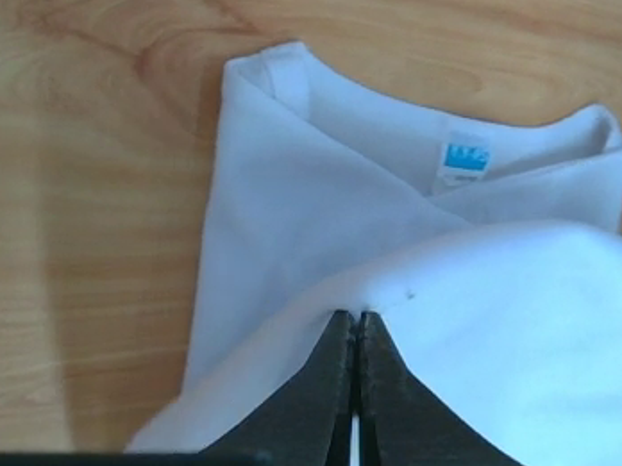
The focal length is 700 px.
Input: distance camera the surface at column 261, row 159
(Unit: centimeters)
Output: 24.2 centimeters
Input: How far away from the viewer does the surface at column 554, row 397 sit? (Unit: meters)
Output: 0.213 meters
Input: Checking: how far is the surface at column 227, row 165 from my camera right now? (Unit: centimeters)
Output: 23.7 centimeters
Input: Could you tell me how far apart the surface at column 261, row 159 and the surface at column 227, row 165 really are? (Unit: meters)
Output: 0.012 meters
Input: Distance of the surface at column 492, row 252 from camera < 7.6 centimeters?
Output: nope
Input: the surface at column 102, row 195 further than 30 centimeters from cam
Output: nope
